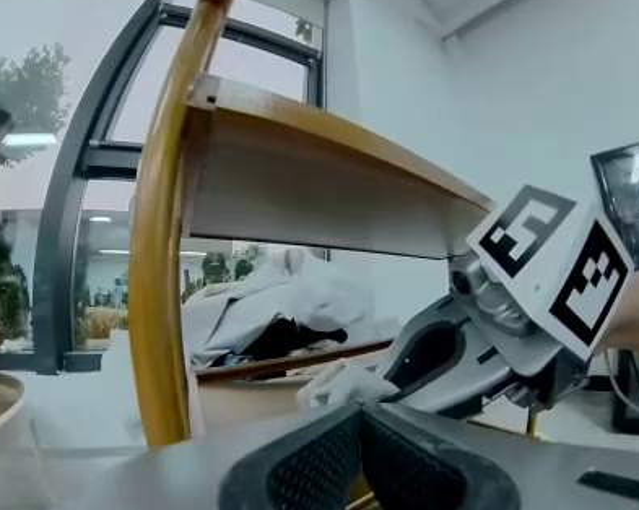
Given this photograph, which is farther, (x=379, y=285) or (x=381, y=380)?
(x=379, y=285)

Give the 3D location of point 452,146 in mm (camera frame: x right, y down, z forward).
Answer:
(671, -582, 1125)

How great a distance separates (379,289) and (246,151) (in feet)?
2.110

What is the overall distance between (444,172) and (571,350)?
0.168 metres

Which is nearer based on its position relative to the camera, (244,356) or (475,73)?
(244,356)

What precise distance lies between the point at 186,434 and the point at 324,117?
0.197 meters

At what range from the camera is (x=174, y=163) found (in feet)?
0.371

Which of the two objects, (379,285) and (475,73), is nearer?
(379,285)

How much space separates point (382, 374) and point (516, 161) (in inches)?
61.74

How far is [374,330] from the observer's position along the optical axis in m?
0.683

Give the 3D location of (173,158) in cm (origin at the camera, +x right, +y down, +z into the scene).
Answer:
(-7.2, -4.8, 11.2)

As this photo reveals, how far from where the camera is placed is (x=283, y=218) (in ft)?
0.923

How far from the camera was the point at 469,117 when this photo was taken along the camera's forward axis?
4.483ft

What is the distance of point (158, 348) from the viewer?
0.316ft

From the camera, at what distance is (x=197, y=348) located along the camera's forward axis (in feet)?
1.646

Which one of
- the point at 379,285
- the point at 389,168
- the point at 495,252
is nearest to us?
the point at 495,252

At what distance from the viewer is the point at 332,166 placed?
16.6cm

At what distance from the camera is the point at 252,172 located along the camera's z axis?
0.172m

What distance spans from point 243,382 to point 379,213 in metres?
0.311

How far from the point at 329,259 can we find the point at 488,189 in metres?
1.090

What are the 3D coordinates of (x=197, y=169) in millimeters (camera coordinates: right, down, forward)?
(-83, -59, 160)

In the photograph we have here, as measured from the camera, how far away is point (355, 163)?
160mm

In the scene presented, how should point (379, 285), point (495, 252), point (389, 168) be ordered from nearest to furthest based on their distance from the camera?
point (495, 252)
point (389, 168)
point (379, 285)
